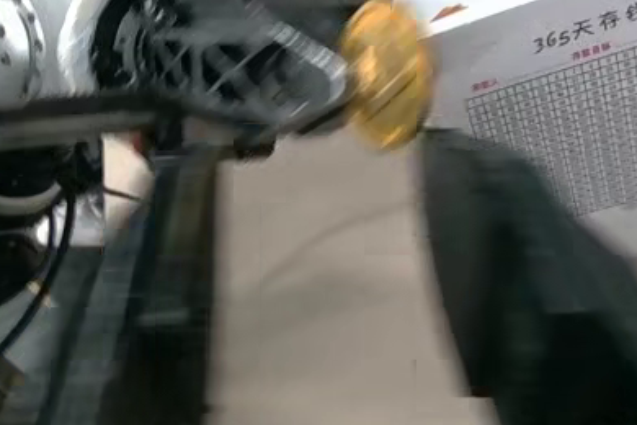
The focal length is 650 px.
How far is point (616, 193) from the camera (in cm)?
29.3
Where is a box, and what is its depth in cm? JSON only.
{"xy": [613, 46], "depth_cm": 26.5}
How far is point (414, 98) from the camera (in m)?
0.110
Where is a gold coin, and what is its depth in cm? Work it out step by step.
Location: (378, 51)
Edge pixels: (352, 77), (431, 67)
Size in pixels = √((431 - 352)² + (77 - 67)²) = 80 px
True size ≈ 1.4 cm
Distance from the camera = focal length · true size / size in pixels = 650 · 1.4 / 80 = 11.4 cm
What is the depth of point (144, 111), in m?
0.179
